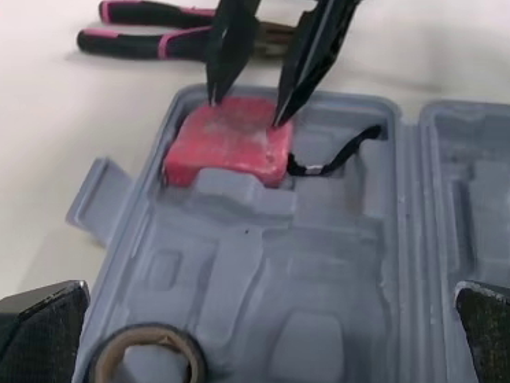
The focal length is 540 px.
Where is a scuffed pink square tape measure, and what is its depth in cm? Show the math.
Pixel: (226, 146)
Endpoints: (174, 141), (291, 141)
Apparent size = 291 - 174 = 117 px
Physical size ≈ 5.7 cm
Distance = focal length · physical size / apparent size = 540 · 5.7 / 117 = 26.3 cm
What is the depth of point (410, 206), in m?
0.23
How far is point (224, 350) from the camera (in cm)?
20.4
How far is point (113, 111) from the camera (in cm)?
31.1
